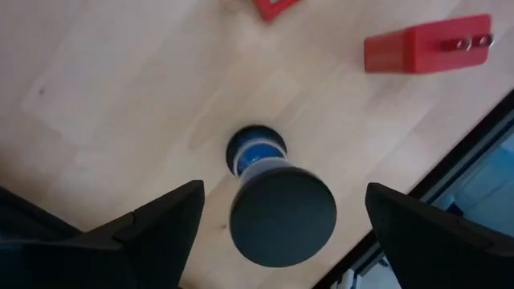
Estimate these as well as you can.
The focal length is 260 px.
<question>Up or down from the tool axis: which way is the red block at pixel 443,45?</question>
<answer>Up.</answer>
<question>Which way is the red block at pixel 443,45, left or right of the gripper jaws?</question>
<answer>Right.</answer>
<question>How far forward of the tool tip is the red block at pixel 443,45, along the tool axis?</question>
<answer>5.7 cm.</answer>
